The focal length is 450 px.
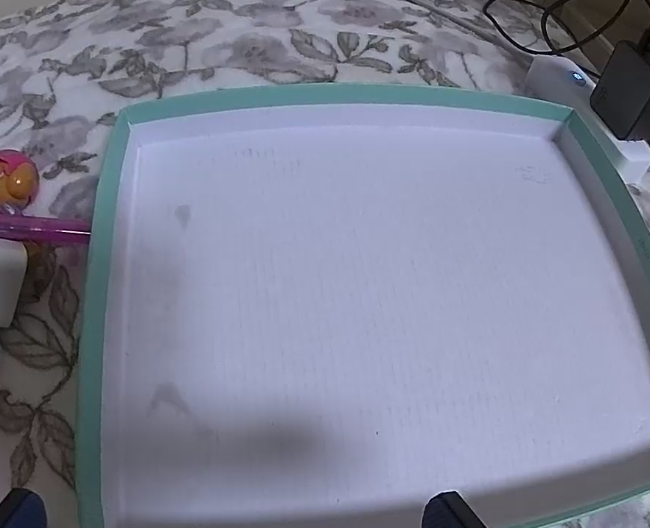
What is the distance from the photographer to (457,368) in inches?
7.47

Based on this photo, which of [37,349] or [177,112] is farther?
[177,112]

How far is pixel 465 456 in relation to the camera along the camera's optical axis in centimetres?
16.9

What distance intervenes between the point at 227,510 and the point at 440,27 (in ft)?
1.318

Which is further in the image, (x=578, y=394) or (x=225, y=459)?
(x=578, y=394)

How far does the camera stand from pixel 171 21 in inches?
13.51

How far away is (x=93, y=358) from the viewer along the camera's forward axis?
15.7 cm

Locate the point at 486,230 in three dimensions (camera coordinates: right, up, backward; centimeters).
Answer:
(8.7, 2.1, -23.4)

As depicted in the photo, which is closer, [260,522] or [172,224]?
[260,522]

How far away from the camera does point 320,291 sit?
0.667 ft

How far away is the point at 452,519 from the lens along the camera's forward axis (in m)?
0.087

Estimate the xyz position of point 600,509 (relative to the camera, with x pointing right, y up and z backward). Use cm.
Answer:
(11.2, -8.3, -13.3)

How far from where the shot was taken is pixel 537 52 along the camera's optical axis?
0.325 metres

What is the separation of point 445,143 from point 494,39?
0.613ft

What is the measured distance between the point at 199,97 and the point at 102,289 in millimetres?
123

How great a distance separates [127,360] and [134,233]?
0.069 metres

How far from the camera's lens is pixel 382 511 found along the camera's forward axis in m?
0.155

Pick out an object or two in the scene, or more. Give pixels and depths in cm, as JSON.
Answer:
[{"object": "teal-rimmed white tray", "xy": [104, 356], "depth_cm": 16.6}, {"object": "purple pen", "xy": [23, 228], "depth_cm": 18.3}]
